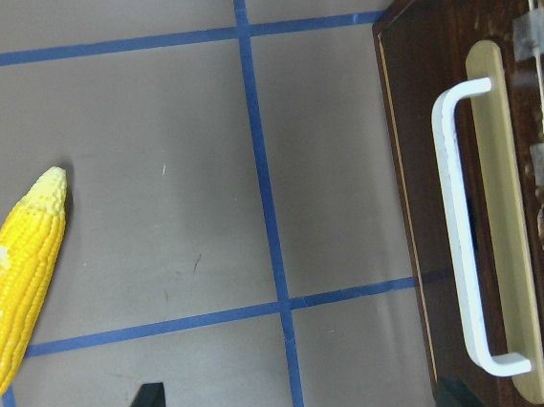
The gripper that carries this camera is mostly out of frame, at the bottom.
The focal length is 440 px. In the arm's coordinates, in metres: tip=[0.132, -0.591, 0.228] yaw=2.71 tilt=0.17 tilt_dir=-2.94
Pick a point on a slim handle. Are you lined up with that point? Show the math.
Slim handle: pixel (511, 363)
Where the gripper would land: (244, 293)
Offset right in the picture ≈ 0.138 m
Offset up in the picture ≈ -0.022 m
Picture right, in the arm's axes = (cos(yaw), sin(yaw)) = (cos(2.71), sin(2.71)) = (-0.908, 0.418)
Picture up, in the arm's axes = (-sin(yaw), cos(yaw)) = (-0.418, -0.908)
Move = offset right × picture right + offset up × picture up = 0.138 × (-0.908, 0.418) + (-0.022) × (-0.418, -0.908) = (-0.116, 0.078) m
Goal = tip + move = (0.132, -0.591) + (-0.116, 0.078) = (0.016, -0.513) m
Length of the move = √((-0.116)² + 0.078²) = 0.140 m
Lined up (within 0.02 m)? 0.140 ≥ 0.02, so no
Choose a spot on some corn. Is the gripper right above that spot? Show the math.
Corn: pixel (0, 312)
Where the gripper would land: (244, 293)
Offset right in the picture ≈ -0.183 m
Offset up in the picture ≈ 0.000 m
Picture right, in the arm's axes = (cos(yaw), sin(yaw)) = (cos(2.71), sin(2.71)) = (-0.908, 0.418)
Picture up, in the arm's axes = (-sin(yaw), cos(yaw)) = (-0.418, -0.908)
Move = offset right × picture right + offset up × picture up = -0.183 × (-0.908, 0.418) + 0.000 × (-0.418, -0.908) = (0.166, -0.076) m
Goal = tip + move = (0.132, -0.591) + (0.166, -0.076) = (0.298, -0.667) m
Length of the move = √(0.166² + (-0.076)²) = 0.183 m
Lined up (within 0.02 m)? 0.183 ≥ 0.02, so no
